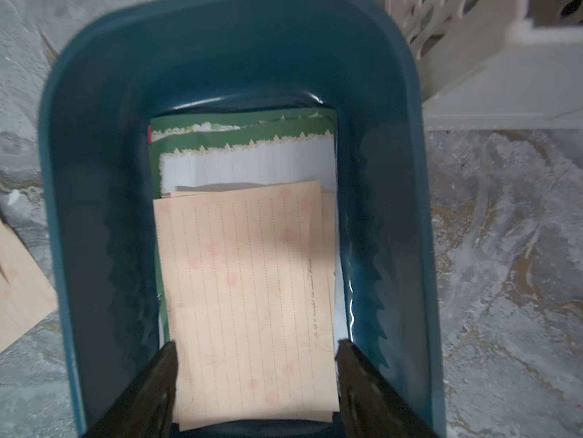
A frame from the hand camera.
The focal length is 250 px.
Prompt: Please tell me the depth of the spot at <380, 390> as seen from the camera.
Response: 7.3 cm

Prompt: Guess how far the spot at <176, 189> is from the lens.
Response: 15.1 cm

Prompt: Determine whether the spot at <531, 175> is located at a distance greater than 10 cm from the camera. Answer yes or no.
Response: yes

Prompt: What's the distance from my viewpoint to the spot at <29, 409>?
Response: 16.9 cm

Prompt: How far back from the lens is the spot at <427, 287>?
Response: 11.0 cm

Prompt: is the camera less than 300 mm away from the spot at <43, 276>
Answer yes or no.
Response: yes

